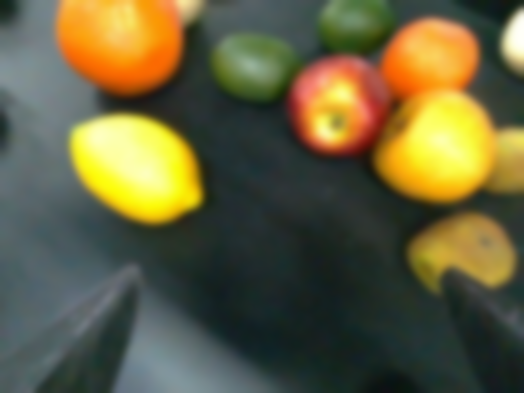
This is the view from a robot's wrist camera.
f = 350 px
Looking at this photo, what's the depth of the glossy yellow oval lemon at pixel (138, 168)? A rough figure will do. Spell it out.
Twenty centimetres
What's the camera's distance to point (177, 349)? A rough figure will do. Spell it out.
Twenty centimetres
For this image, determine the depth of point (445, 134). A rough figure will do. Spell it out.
Twenty-three centimetres
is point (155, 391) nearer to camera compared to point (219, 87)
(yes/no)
Yes
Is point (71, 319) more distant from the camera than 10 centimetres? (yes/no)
No
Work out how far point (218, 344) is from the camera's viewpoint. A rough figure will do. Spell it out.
Twenty-one centimetres
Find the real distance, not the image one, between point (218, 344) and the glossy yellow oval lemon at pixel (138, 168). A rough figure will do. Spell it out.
Twelve centimetres
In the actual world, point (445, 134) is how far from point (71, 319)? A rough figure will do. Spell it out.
Twenty-four centimetres
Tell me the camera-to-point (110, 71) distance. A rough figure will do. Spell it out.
Twenty-six centimetres
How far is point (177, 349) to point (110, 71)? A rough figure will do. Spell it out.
Twenty centimetres
